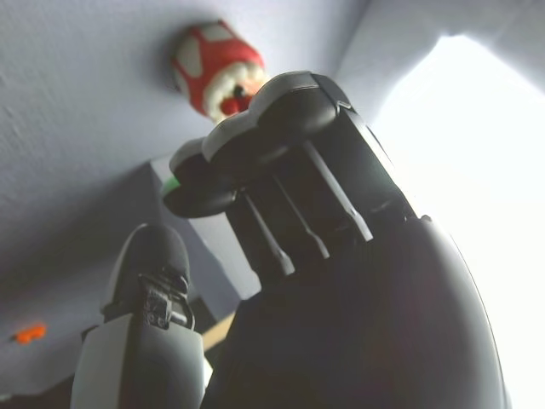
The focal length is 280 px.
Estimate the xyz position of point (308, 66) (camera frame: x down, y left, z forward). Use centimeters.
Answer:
(-17.2, -2.0, 31.8)

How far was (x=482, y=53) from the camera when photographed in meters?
0.231

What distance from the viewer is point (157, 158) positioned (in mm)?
275

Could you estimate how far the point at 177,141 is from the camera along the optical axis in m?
0.277

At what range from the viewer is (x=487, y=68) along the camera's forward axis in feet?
0.762

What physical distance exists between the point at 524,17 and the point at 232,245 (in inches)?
11.34

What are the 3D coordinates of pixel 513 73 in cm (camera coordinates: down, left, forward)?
(-11.5, -17.8, 22.0)

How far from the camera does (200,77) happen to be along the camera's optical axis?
0.649 ft

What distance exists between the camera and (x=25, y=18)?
5.51 inches

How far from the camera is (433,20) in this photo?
0.822 ft

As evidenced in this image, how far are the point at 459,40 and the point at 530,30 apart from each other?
5.2 centimetres

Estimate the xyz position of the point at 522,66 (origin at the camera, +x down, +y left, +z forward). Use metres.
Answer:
(-0.118, -0.180, 0.213)

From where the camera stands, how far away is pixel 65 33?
0.511ft

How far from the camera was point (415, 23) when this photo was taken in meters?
0.264

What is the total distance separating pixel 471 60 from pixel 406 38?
69 mm
